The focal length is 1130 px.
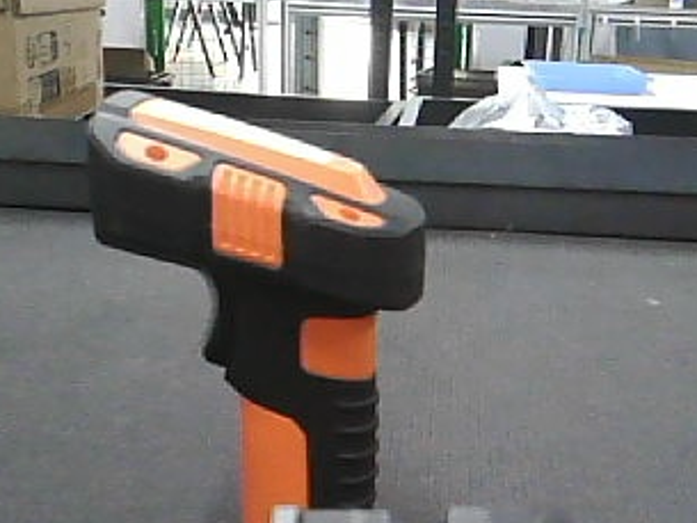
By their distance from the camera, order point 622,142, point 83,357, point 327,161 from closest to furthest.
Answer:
point 327,161
point 83,357
point 622,142

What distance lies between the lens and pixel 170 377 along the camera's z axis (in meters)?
0.640

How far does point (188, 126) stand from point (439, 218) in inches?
24.52

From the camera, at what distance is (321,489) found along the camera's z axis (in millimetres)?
367

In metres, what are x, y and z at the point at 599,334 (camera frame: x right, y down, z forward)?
(0.159, 0.046, 0.708)

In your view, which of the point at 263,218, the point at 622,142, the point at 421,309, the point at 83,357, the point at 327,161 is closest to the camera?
the point at 263,218

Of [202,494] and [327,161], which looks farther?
[202,494]

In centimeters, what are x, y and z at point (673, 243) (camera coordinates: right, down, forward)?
(26.5, -1.5, 91.4)

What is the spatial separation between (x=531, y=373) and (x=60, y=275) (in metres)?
0.356

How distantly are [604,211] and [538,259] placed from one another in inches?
4.10

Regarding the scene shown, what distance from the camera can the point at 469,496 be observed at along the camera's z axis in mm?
508

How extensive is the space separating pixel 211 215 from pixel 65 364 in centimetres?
35.7

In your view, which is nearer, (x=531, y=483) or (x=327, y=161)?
(x=327, y=161)

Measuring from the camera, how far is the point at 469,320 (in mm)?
730

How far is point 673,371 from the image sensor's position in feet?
2.130

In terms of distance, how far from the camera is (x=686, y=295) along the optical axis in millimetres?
783

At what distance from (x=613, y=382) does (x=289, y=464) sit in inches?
12.47

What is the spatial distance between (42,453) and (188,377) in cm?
11.0

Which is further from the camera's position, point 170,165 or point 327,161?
point 327,161

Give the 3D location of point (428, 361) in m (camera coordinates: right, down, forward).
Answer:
(0.047, 0.059, 0.665)

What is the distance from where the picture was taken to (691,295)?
78.3 cm

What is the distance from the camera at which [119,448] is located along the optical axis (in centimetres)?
55.2

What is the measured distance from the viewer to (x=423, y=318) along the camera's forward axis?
0.735 meters
